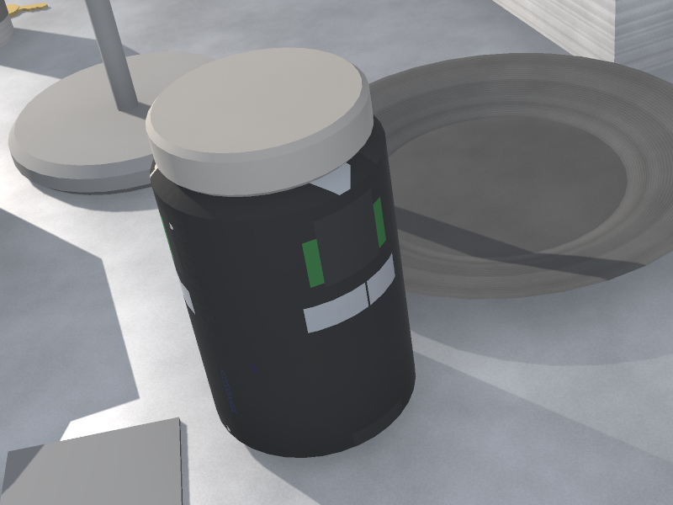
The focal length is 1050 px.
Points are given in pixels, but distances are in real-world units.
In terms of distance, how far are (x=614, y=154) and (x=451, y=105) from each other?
9.2 cm

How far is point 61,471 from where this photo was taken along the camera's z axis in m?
0.380

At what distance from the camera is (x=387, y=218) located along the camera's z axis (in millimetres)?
334

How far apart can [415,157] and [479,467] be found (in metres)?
0.198

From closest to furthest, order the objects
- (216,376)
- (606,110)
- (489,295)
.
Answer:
1. (216,376)
2. (489,295)
3. (606,110)

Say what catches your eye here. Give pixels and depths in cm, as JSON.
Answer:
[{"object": "jar", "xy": [286, 247], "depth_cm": 31.0}]

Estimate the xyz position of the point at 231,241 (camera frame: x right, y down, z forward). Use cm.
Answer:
(-3.1, -0.3, 31.0)

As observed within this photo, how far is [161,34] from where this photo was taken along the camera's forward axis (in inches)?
27.06

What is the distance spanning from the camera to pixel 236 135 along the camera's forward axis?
0.305 metres

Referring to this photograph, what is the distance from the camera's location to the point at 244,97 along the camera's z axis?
1.061 ft

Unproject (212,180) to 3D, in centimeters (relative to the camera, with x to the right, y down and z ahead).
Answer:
(-3.6, -2.1, 30.2)

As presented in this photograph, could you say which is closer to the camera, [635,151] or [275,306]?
[275,306]

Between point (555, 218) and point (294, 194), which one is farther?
point (555, 218)

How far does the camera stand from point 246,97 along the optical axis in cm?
32.3

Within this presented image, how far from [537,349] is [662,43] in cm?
23.2

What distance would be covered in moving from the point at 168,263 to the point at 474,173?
5.87 inches

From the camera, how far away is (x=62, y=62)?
67.4cm

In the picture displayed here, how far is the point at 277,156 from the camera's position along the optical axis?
11.66 inches
